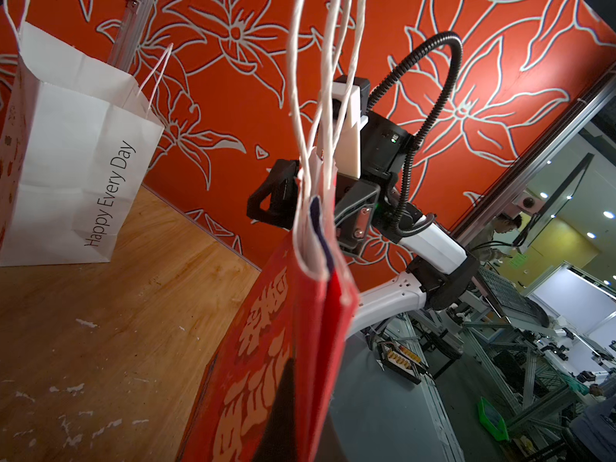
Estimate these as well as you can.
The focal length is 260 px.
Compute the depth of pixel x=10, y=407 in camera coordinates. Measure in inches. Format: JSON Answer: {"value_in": 10.9}
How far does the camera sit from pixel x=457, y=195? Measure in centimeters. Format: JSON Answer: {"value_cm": 71.7}
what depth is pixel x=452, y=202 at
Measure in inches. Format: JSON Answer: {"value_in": 28.6}
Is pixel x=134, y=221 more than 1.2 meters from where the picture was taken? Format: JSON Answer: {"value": false}
